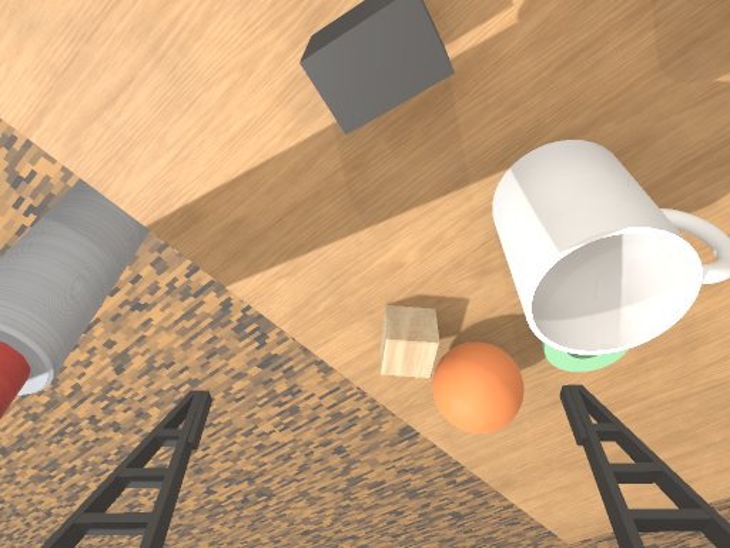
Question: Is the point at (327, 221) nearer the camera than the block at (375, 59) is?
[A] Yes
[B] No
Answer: B

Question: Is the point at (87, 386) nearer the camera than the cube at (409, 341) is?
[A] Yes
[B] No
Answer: B

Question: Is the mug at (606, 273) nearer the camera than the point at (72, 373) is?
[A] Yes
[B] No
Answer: A

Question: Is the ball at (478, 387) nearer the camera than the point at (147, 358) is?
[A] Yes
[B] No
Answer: A

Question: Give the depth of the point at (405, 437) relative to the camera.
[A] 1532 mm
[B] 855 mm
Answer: A

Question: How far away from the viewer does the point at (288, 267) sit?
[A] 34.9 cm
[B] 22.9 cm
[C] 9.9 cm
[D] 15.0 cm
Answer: A

